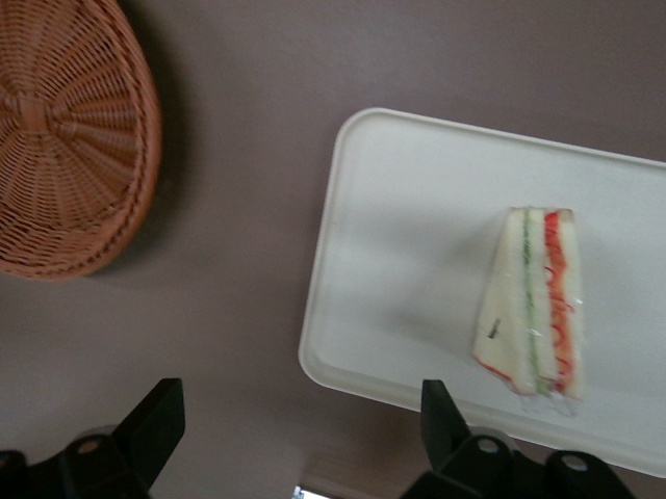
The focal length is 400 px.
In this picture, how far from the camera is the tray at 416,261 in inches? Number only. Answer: 14.1
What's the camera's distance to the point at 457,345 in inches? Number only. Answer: 14.7
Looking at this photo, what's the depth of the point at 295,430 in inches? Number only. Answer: 17.4
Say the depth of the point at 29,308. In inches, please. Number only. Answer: 18.2
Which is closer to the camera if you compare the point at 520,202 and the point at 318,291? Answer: point at 520,202
